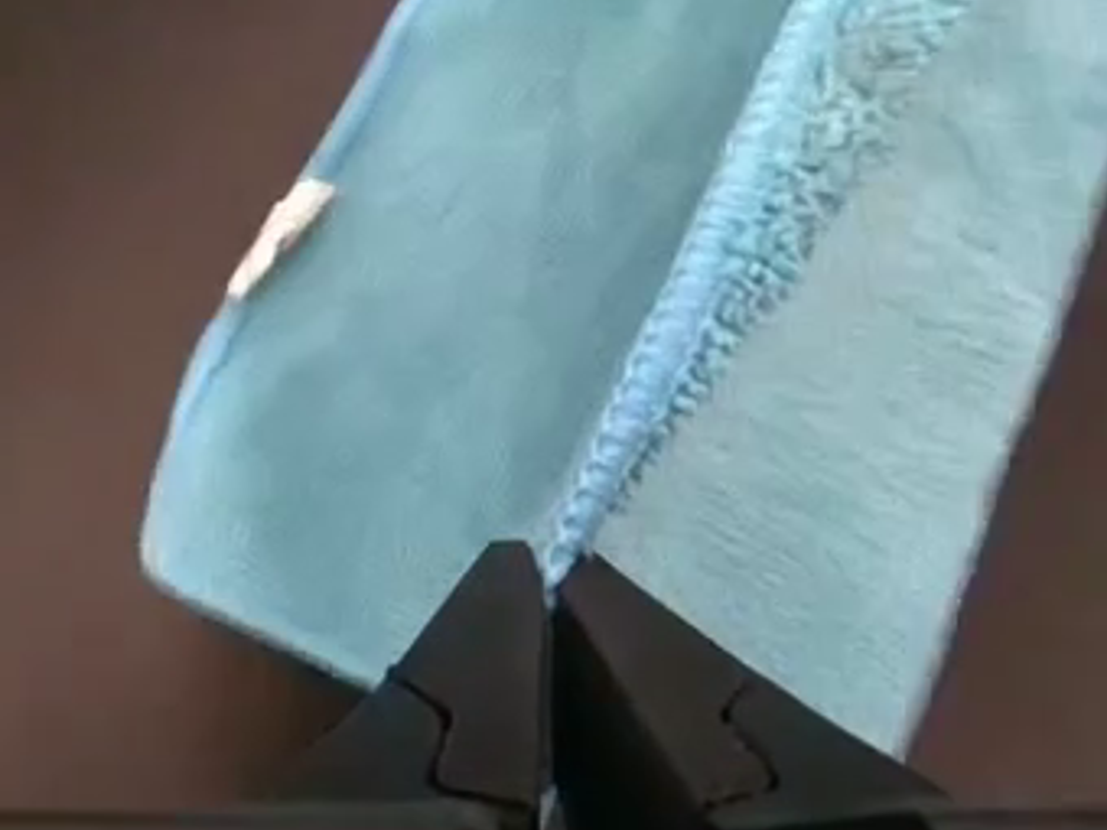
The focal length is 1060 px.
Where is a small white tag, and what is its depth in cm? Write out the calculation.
Position in the image: (294, 209)
Edges: (228, 293), (320, 183)
Apparent span = sqrt((320 - 228)^2 + (293 - 183)^2) = 143 px
Physical span ≈ 2.7 cm
Distance = focal length * physical span / apparent span = 1060 * 2.7 / 143 = 20.0 cm
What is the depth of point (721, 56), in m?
0.211
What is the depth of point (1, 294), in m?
0.189
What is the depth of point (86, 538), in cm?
18.2
